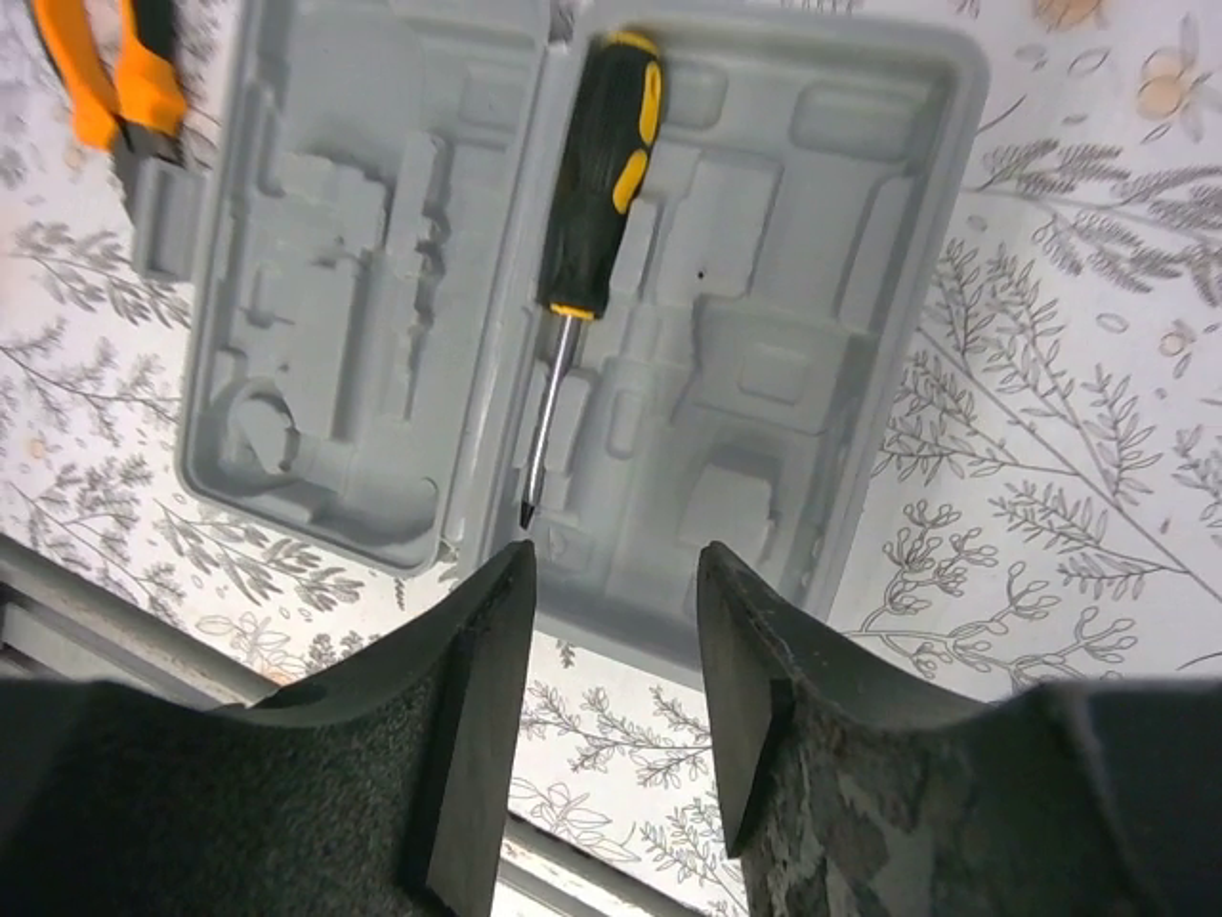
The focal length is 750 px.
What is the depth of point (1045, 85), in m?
0.210
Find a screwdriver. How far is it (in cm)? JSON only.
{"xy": [617, 109], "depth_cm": 22.0}
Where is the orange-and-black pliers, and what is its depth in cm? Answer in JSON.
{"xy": [128, 115], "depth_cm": 28.6}
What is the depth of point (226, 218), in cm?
27.6
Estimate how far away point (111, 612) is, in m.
0.342
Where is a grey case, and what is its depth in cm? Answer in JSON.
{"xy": [358, 243], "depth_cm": 26.4}
